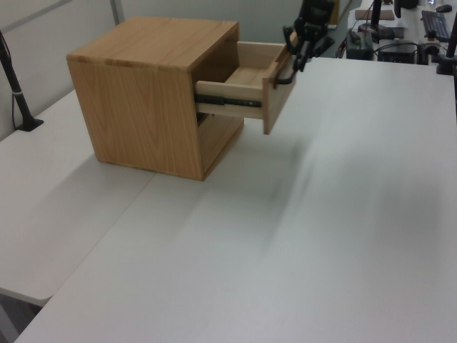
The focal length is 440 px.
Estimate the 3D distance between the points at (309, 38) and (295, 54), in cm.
5.2
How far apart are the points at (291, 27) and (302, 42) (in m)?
0.044
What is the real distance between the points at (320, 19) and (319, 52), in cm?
8.8
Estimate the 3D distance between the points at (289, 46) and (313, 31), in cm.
6.7
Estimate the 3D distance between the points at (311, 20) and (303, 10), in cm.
3.1
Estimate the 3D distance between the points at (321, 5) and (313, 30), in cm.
6.9
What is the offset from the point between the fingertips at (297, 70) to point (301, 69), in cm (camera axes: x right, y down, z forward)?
0.9, 0.1, -1.2
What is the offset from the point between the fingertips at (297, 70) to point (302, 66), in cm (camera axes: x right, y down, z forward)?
1.0, -0.5, -1.6
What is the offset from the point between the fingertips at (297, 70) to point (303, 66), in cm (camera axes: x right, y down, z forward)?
1.2, -0.7, -1.7
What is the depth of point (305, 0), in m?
1.010
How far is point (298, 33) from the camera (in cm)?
105.4
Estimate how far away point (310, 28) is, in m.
1.047
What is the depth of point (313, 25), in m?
1.043
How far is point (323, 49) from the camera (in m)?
1.072
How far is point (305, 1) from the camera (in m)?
1.012
